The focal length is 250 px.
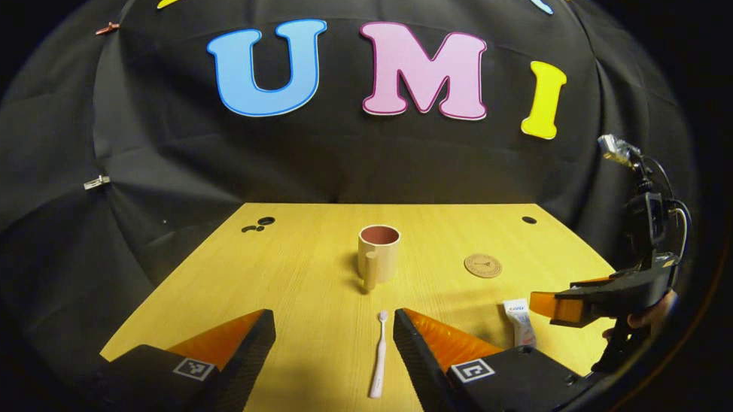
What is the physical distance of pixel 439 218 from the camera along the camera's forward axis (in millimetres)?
693

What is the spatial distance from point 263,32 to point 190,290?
2.376 feet

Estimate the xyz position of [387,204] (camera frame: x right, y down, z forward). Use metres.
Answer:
(0.066, -0.004, 0.762)

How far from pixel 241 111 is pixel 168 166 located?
1.079ft

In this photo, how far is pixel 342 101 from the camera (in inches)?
22.54

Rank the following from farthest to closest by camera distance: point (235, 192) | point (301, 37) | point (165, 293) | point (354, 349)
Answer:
point (235, 192) → point (301, 37) → point (165, 293) → point (354, 349)

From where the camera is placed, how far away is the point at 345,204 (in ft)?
2.490

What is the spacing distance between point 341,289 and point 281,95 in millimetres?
545

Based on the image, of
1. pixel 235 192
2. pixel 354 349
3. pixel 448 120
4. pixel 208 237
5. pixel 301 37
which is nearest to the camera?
pixel 354 349

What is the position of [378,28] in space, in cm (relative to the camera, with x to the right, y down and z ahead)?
(5.1, -51.3, 45.9)

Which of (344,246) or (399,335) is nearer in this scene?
(399,335)

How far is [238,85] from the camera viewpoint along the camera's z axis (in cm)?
50.3

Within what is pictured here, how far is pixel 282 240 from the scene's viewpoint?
558mm

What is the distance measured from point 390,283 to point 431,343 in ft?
1.144

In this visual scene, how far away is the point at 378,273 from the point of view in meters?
0.428

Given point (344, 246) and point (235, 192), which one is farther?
point (235, 192)

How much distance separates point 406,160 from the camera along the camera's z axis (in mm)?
678

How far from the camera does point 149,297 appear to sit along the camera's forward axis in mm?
303

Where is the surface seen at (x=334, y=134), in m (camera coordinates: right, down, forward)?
(-0.083, -0.220, 0.624)

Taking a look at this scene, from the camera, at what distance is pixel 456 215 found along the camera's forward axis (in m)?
0.715

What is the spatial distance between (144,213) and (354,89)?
76.8cm

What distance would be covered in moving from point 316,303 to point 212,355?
0.328 metres
